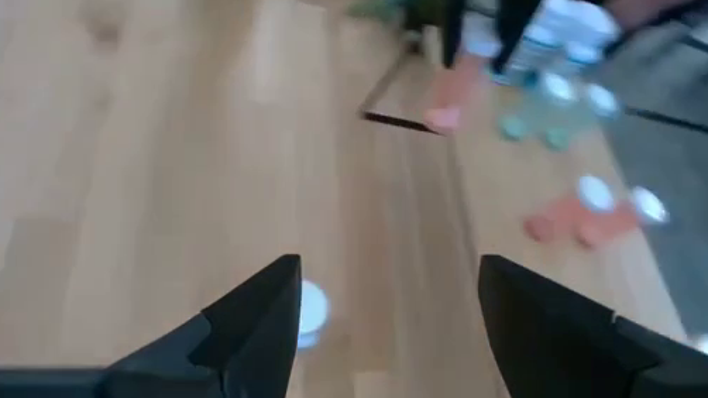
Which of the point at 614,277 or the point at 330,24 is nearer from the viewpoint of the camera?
the point at 614,277

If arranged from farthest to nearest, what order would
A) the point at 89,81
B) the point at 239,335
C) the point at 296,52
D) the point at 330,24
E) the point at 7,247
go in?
the point at 330,24, the point at 296,52, the point at 89,81, the point at 7,247, the point at 239,335

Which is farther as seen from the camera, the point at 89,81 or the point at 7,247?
the point at 89,81

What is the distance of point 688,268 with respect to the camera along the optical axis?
87.67 inches

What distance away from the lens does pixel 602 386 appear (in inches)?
2.51

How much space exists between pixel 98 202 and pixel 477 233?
12.42 inches

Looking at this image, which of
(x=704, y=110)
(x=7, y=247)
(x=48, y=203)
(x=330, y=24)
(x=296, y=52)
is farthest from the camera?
(x=704, y=110)

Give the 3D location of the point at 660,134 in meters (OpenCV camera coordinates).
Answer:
(1.824, -0.381, 2.733)

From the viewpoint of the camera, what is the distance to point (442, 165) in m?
0.57

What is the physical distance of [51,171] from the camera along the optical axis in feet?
1.24

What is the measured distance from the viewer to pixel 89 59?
44.4cm

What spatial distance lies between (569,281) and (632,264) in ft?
0.27

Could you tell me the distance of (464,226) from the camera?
1.142ft

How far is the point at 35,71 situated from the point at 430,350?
0.46 meters

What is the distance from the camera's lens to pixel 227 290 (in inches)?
15.49

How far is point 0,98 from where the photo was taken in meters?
0.39

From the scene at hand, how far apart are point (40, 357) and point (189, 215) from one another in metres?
0.16

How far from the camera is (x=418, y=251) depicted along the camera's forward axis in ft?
1.63

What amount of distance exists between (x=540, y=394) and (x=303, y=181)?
0.41 meters

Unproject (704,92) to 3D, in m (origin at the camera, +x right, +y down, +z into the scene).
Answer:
(2.471, -0.750, 3.242)

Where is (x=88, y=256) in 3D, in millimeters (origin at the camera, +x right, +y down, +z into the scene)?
(-216, 46, 360)

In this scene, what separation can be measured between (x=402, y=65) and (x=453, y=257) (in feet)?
0.94

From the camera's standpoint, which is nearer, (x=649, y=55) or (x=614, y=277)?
(x=614, y=277)
